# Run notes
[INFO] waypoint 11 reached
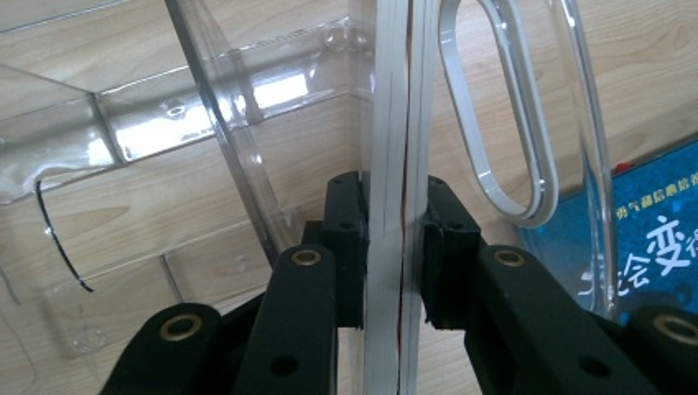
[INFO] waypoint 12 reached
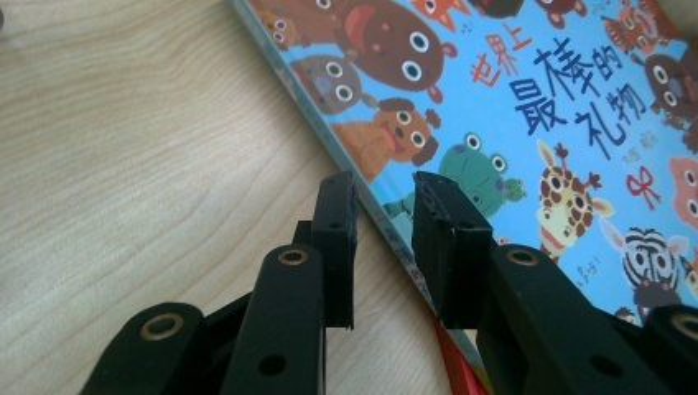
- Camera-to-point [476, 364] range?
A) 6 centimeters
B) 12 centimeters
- B
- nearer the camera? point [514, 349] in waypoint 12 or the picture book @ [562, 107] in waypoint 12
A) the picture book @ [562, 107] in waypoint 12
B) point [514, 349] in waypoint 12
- B
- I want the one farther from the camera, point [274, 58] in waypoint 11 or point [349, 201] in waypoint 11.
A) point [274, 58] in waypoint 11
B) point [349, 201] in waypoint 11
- A
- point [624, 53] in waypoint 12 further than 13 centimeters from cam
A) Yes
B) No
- A
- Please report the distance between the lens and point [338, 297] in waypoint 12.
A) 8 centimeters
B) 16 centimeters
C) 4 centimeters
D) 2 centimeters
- A
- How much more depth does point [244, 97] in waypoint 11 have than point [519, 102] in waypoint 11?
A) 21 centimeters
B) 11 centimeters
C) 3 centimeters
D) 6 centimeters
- B
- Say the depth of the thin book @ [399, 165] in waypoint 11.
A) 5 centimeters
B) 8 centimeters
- B
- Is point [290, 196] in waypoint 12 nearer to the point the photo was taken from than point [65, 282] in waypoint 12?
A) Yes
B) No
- B
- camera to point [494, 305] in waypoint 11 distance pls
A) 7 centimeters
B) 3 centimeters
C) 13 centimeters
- A
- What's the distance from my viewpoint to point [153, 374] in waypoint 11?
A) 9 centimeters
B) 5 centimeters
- B
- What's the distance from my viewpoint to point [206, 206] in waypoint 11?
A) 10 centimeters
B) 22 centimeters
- B
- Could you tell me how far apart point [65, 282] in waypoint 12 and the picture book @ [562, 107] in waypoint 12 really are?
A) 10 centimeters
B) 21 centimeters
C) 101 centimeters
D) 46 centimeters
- B
